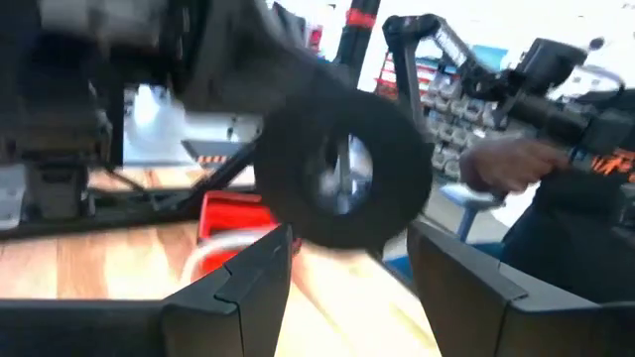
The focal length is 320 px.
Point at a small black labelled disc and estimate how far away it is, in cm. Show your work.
Location: (353, 113)
Edges: (254, 169), (431, 169)
Size in the image = 431 - 254 = 177 px
Actual size: about 6.6 cm
Distance from the camera = focal length * actual size / size in the image = 320 * 6.6 / 177 = 11.9 cm
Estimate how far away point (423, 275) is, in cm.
9.1
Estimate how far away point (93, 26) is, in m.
0.09
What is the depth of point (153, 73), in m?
0.12
